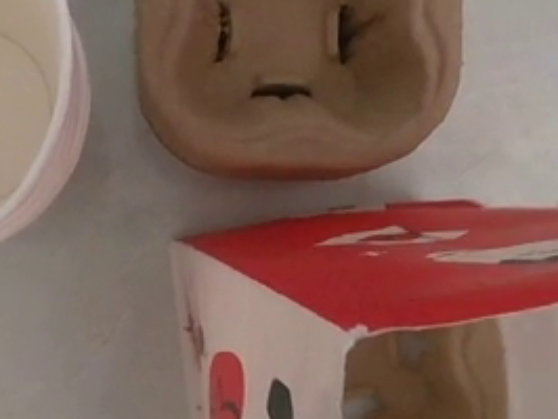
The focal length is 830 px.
Prompt: Can you tell how far point (x=376, y=80) is from the camera? No need to be exact. Write numbers in words.
Response: Twenty-nine centimetres

Prompt: Which is farther away in this picture, point (x=303, y=191) or point (x=49, y=158)?
Response: Point (x=303, y=191)

Prompt: Checking: how far is point (x=422, y=156) from my camera right now? No need to be exact. Write numbers in words.
Response: Thirty-six centimetres

Prompt: Compare point (x=498, y=371) with point (x=53, y=141): which one is closer to the camera?
Response: Point (x=53, y=141)

